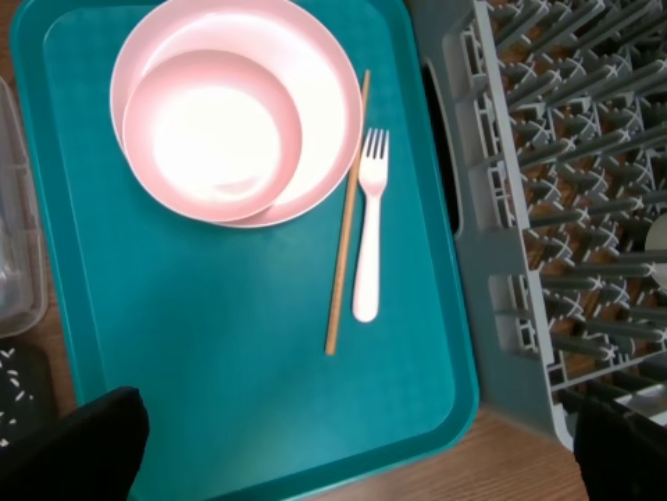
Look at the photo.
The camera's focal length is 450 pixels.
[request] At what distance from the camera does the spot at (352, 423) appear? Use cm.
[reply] 37.2 centimetres
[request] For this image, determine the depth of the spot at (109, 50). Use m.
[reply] 0.351 metres
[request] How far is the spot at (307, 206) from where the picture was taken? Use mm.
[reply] 355 millimetres
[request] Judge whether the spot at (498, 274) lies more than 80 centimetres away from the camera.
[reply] no
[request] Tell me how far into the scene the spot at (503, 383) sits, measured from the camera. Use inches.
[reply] 14.0 inches
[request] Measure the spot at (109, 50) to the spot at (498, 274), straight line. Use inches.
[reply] 13.4 inches
